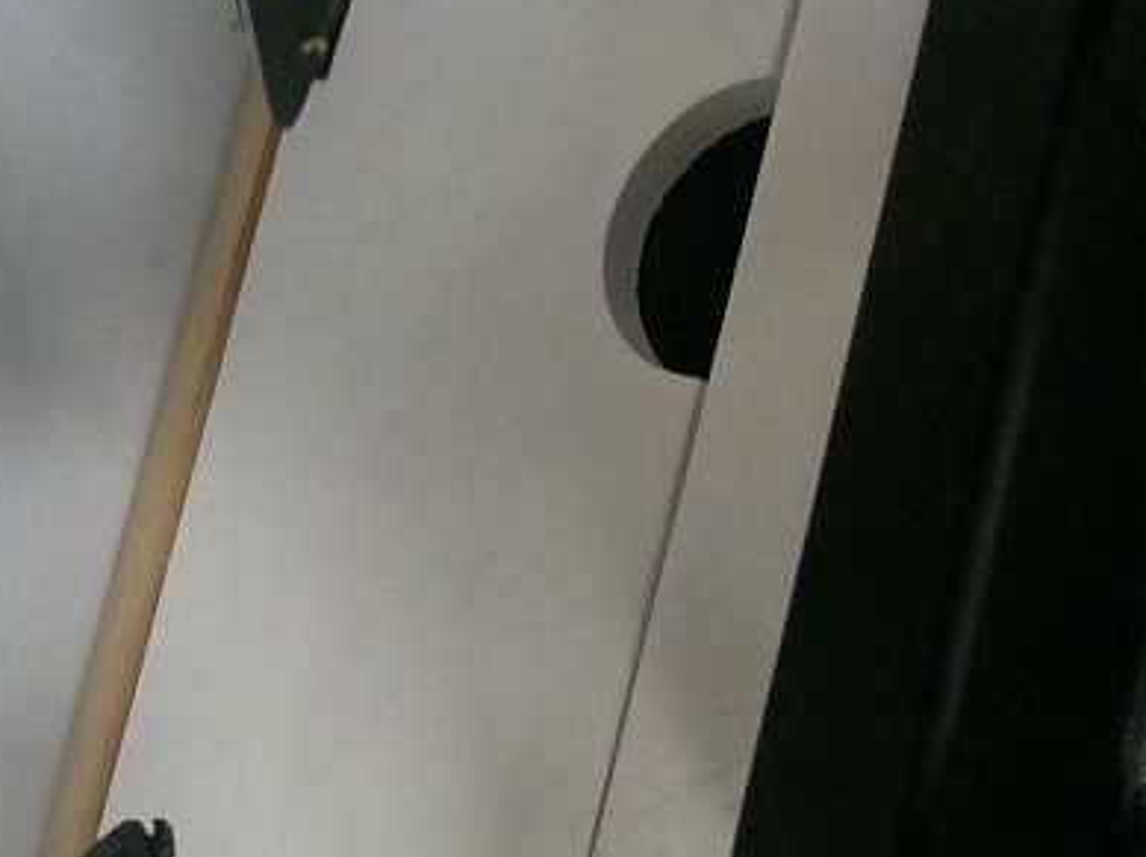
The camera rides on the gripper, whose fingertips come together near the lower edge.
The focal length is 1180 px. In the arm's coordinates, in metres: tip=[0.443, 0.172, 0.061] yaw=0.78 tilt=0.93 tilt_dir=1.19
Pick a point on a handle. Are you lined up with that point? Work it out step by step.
Handle: at (911, 820)
Spot straight below the gripper: (591, 827)
Gap right in the picture ≈ 0.004 m
Gap up in the picture ≈ 0.007 m
Picture right, in the arm's axes = (cos(yaw), sin(yaw)) = (cos(0.78), sin(0.78)) = (0.711, 0.703)
Picture up, in the arm's axes = (-sin(yaw), cos(yaw)) = (-0.703, 0.711)
Move = gap right × picture right + gap up × picture up = 0.004 × (0.711, 0.703) + 0.007 × (-0.703, 0.711) = (-0.002, 0.008) m
New position = tip + move = (0.443, 0.172) + (-0.002, 0.008) = (0.441, 0.180) m
Distance to move = √((-0.002)² + 0.008²) = 0.008 m
Lined up (within 0.02 m)? 0.008 < 0.02, so yes
